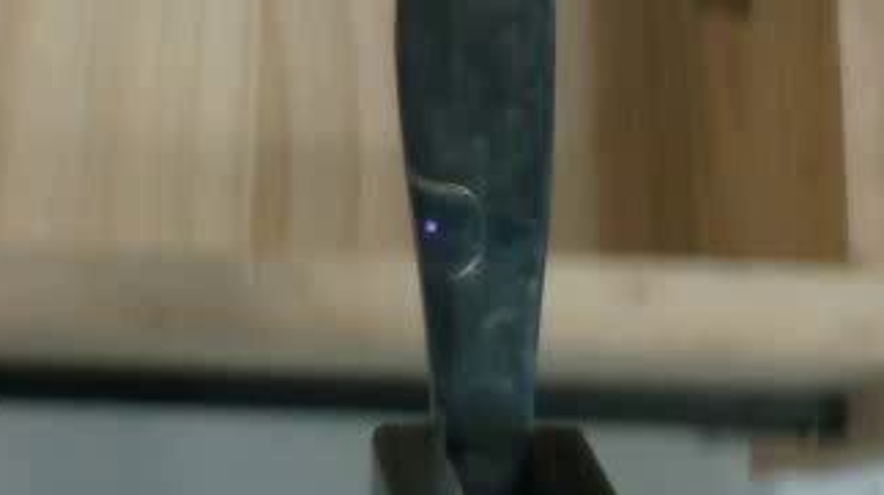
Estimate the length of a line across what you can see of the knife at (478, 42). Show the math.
Actual size ≈ 1.6 cm
Opposite edges: (398, 42), (554, 42)
Size in the image = 554 - 398 = 156 px
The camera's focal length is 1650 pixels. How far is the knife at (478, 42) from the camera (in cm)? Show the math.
Distance = focal length · actual size / size in the image = 1650 · 1.6 / 156 = 16.9 cm
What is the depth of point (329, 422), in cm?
38.5
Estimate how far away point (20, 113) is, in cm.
40.0
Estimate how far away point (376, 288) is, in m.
0.284
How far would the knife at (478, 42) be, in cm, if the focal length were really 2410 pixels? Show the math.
Distance = focal length · actual size / size in the image = 2410 · 1.6 / 156 = 24.7 cm
